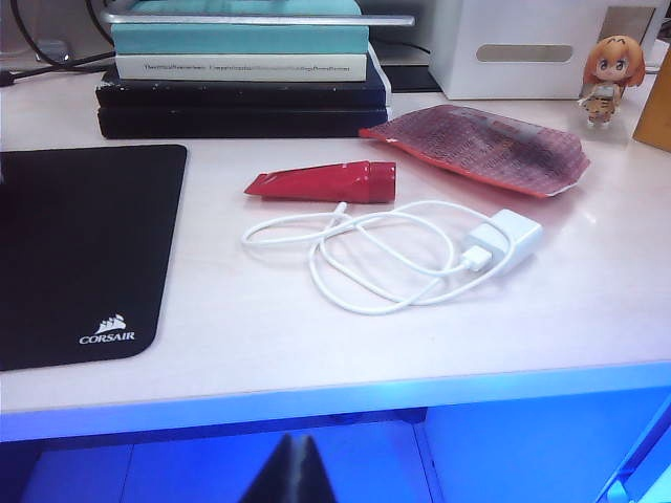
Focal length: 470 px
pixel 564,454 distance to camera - 475 mm
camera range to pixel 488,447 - 674 mm
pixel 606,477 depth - 422 mm
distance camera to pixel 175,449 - 1004 mm
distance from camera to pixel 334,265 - 331 mm
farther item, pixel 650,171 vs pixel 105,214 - pixel 650,171
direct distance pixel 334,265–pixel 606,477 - 318 mm
